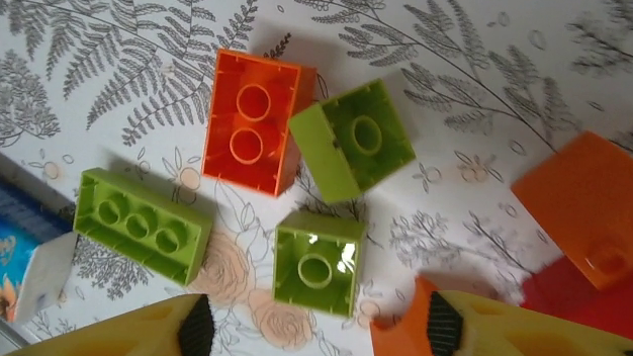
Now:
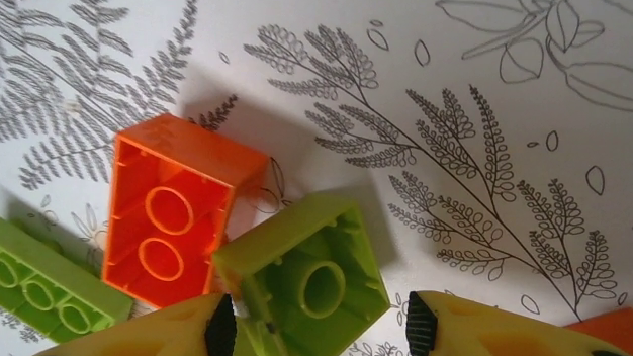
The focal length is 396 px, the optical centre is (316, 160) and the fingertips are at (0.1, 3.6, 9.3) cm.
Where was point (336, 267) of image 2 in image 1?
[373, 122]
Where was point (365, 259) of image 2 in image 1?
[394, 125]
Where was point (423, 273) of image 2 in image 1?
[437, 140]
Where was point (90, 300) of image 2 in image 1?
[183, 216]
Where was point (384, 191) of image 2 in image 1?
[399, 81]
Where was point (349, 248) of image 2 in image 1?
[381, 117]
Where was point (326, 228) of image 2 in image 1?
[363, 92]
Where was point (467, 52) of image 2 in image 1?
out of view
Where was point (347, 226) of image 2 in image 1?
[377, 98]
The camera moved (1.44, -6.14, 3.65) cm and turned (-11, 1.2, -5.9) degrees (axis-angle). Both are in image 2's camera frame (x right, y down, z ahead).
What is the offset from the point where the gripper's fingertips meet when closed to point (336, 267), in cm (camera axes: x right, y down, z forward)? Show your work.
In image 1: (373, 122)
Lens distortion: small
Corrected for the turn = (373, 122) rotated by (11, -1.2, 5.9) degrees = (374, 49)
Shift in y = 49 − 267 = -218 px
Pixels from centre = 49 − 160 = -111 px
Depth = (focal length × move down − pixels from centre × move ahead) ÷ shift = (396 × (-6.14) − (-111) × 3.65) ÷ (-218) = (-2431.44 − (-405.15)) ÷ (-218) = -2026.29 ÷ (-218) = 9.3 cm
Right of the camera = (x − centre x) × depth ÷ focal length = (336 − 316) × 9.3 ÷ 396 = 0.5 cm
Down from the camera = (y − centre y) × depth ÷ focal length = (267 − 160) × 9.3 ÷ 396 = 2.5 cm
From the fingertips = (right, down, depth) − fingertips = (0.5, 2.5, 9.3) − (0.1, 3.6, 9.3) = (0.4, -1.1, 0.0) cm
Between the fingers? yes
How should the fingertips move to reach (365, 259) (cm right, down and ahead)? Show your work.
In image 1: (394, 125)
Lens distortion: small
Corrected for the turn = (394, 125) rotated by (11, -1.2, 5.9) degrees = (395, 55)
Shift in y = 55 − 259 = -204 px
Pixels from centre = 55 − 160 = -105 px
Depth = (focal length × move down − pixels from centre × move ahead) ÷ shift = (396 × (-6.14) − (-105) × 3.65) ÷ (-204) = (-2431.44 − (-383.25)) ÷ (-204) = -2048.19 ÷ (-204) = 10.0 cm
Right of the camera = (x − centre x) × depth ÷ focal length = (365 − 316) × 10.0 ÷ 396 = 1.2 cm
Down from the camera = (y − centre y) × depth ÷ focal length = (259 − 160) × 10.0 ÷ 396 = 2.5 cm
From the fingertips = (right, down, depth) − fingertips = (1.2, 2.5, 10.0) − (0.1, 3.6, 9.3) = (1.1, -1.1, 0.7) cm
Between the fingers? maybe
